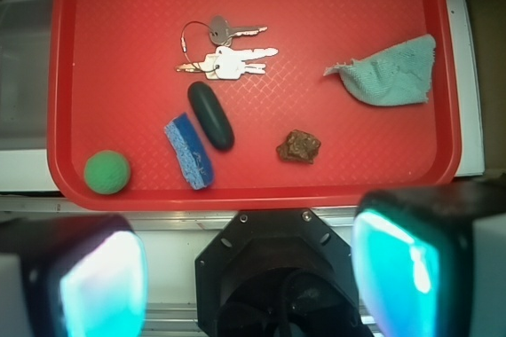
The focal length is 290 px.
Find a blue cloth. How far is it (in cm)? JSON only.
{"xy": [388, 70], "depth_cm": 30.4}
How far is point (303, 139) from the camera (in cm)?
29.8
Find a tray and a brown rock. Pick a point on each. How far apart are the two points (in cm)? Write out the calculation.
Tray: pixel (114, 19), depth ≈ 31.7 cm
Brown rock: pixel (299, 145), depth ≈ 29.5 cm
Offset in the image plane ≈ 24.3 cm
Depth offset = 31.7 - 29.5 = 2.2 cm
Straight-line distance = √(offset in the image plane² + depth offset²) = √(24.3² + 2.2²) = 24.4 cm
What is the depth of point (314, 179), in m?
0.305
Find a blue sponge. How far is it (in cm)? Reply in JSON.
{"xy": [188, 152], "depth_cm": 28.7}
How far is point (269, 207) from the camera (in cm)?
28.4
